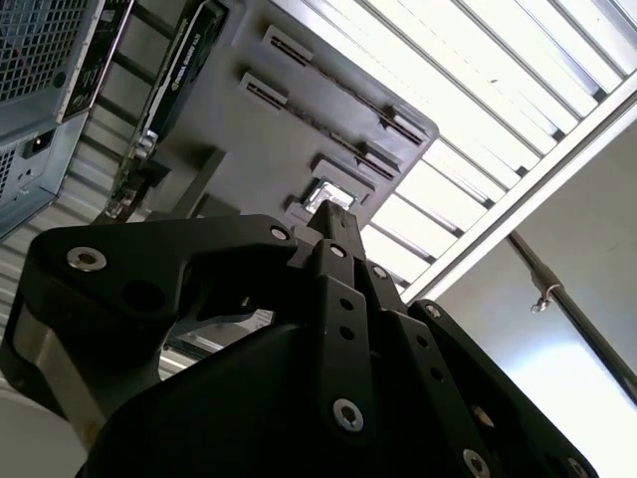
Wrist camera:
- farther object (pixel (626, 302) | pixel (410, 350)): Pixel (626, 302)
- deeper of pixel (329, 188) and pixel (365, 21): Pixel (329, 188)
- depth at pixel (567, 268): 126.2 centimeters
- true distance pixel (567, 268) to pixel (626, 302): 30.7 centimeters
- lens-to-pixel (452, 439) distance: 6.5 centimeters
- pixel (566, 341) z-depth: 153.6 centimeters
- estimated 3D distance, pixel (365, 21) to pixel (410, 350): 27.5 centimeters
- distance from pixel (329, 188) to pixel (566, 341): 160.5 centimeters
